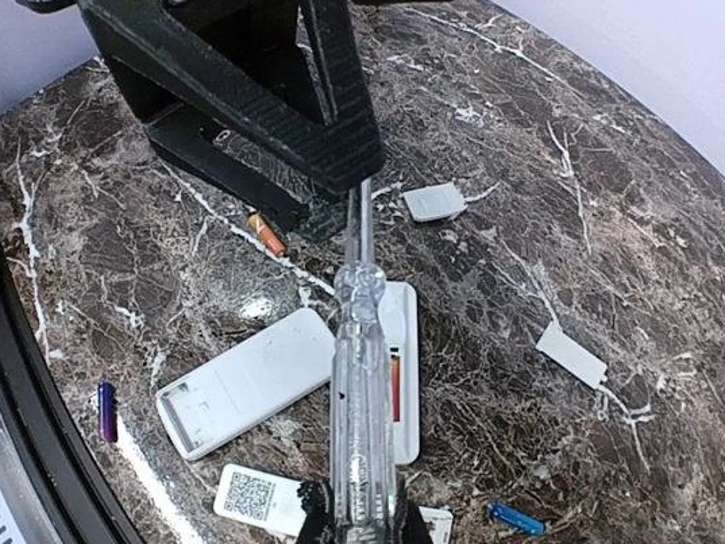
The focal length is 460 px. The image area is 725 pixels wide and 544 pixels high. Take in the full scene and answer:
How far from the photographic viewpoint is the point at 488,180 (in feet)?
1.36

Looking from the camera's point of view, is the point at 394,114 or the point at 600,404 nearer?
the point at 600,404

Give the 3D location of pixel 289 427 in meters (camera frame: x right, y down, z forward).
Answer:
(-0.050, 0.105, 0.300)

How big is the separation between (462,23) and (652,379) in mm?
491

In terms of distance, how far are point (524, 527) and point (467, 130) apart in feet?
1.19

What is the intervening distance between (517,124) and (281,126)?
1.378 feet

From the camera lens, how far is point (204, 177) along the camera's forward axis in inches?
5.86

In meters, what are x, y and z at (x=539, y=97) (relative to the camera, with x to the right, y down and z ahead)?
(0.204, -0.202, 0.483)

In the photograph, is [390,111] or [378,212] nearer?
[378,212]

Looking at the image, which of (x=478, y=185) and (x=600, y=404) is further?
(x=478, y=185)

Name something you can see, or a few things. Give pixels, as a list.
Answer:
- clear screwdriver (362, 393)

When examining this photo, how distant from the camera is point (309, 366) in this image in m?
0.30

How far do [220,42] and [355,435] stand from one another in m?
0.13

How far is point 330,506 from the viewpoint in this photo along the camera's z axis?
0.275 feet

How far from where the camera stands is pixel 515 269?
0.37 metres

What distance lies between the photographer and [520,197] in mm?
408

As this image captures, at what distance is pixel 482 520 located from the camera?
0.901 ft

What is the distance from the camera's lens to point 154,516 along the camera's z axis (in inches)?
10.29
